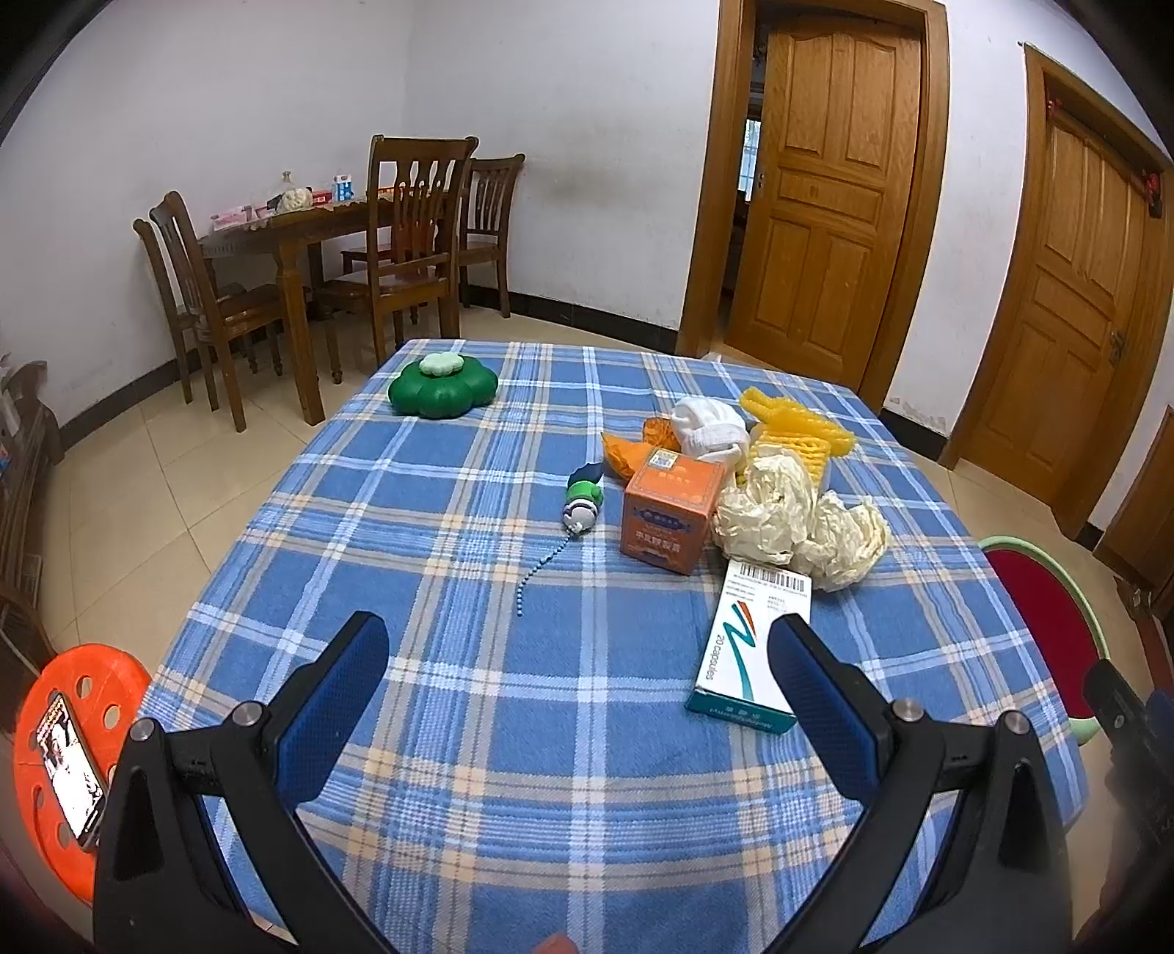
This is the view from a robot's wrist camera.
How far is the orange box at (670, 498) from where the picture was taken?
0.222 m.

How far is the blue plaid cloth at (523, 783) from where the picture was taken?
0.149 m.

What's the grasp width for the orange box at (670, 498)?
0.045 m.

